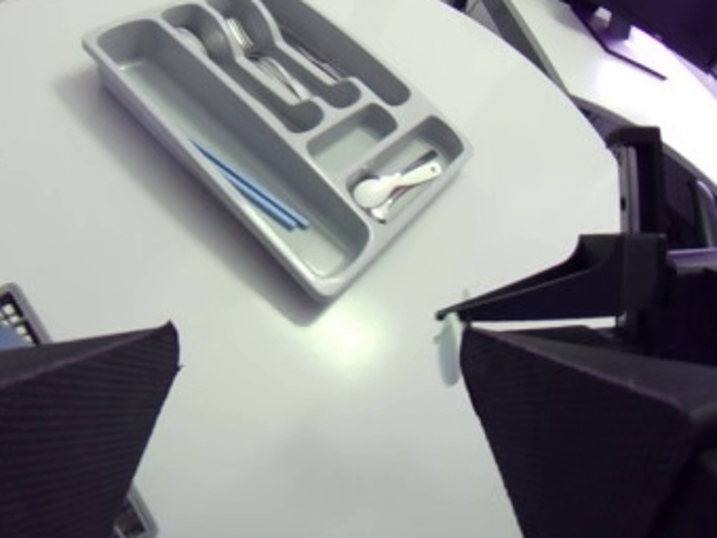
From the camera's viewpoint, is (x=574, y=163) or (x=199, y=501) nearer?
(x=199, y=501)

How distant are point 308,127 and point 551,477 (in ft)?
1.453

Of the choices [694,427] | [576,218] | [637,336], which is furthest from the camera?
[576,218]

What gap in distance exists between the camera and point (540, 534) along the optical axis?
73 mm

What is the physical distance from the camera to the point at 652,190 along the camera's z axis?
174 millimetres

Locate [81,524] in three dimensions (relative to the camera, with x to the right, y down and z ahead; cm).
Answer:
(-4.6, 4.6, 6.3)

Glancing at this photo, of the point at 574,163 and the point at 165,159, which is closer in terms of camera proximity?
the point at 165,159

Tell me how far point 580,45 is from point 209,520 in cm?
118.8

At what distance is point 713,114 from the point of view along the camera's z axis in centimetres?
125.4

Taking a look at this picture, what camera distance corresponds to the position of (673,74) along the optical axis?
1249 millimetres

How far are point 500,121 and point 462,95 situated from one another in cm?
6.6

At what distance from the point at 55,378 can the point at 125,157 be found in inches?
15.68

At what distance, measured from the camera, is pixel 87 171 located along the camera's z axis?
377mm

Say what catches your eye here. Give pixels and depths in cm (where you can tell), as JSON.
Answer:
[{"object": "organizer", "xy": [133, 72]}, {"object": "small white spoon", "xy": [391, 190], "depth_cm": 48.0}]

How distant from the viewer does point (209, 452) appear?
0.313 metres

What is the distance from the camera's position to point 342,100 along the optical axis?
0.505 m

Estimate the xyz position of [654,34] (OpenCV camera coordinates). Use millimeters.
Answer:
(845, -615, 1026)

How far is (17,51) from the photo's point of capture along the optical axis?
0.404 m
